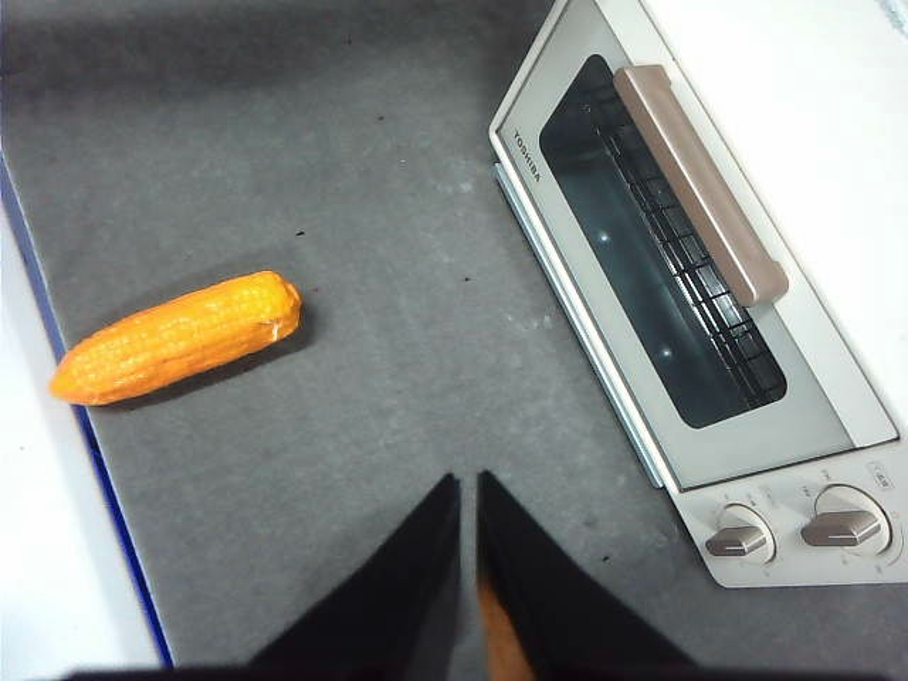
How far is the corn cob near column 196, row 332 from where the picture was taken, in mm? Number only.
357
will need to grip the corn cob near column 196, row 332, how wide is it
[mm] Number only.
44
